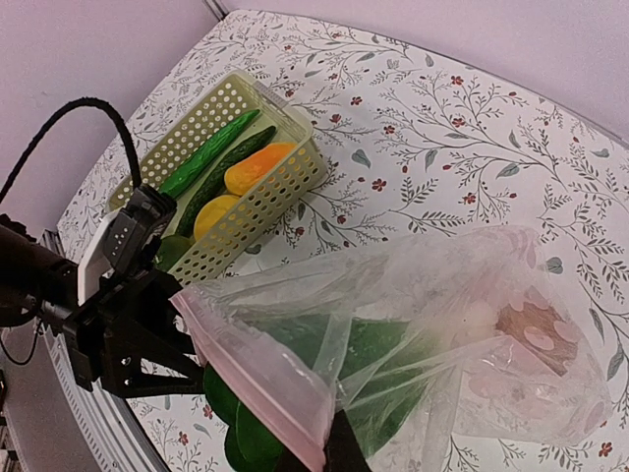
the pale green lattice basket at <257, 202> distance from viewpoint: 0.375 metres
the spot at <75, 258> depth value: 0.580 metres
the spot at <75, 258>–the pale green lattice basket at <257, 202> distance: 0.495 metres
sensor-to-spot at <199, 116> distance: 0.458 metres
the spot at <389, 59> z distance from camera: 0.453 metres
line length the spot at <404, 234> to the spot at <187, 178>: 0.329 metres
viewer distance to the spot at <187, 178>: 0.481 metres
the spot at <216, 124> observed depth: 0.485 metres
